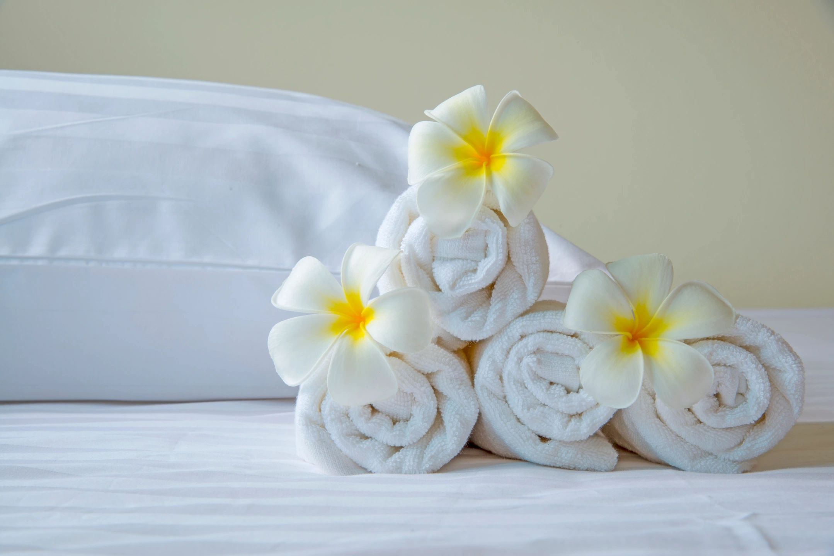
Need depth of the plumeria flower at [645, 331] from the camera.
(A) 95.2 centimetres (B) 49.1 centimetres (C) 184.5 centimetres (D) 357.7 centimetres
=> (B)
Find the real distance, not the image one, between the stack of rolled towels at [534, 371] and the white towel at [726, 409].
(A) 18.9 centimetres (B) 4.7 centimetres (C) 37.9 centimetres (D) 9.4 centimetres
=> (D)
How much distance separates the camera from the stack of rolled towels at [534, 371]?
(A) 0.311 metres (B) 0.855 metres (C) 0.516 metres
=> (C)
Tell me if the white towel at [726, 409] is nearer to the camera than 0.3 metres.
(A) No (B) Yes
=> (A)
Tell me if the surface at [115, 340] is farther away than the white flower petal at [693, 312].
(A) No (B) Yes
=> (B)
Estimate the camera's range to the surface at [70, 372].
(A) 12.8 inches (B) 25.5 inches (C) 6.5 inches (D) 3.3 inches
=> (B)
